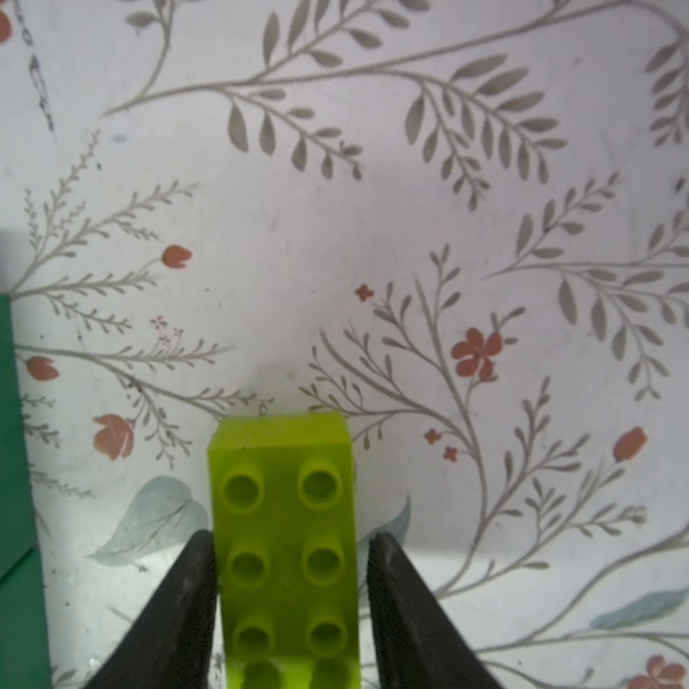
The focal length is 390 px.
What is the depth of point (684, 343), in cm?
10.0
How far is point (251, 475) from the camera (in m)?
0.080
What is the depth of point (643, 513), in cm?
10.5
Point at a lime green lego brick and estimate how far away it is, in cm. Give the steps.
Location: (280, 460)
Endpoints: (216, 556), (355, 550)
Span in the image = sqrt((355 - 216)^2 + (556 - 550)^2) = 139 px
Physical span ≈ 3.0 cm
Depth = focal length * physical span / span in the image = 390 * 3.0 / 139 = 8.4 cm
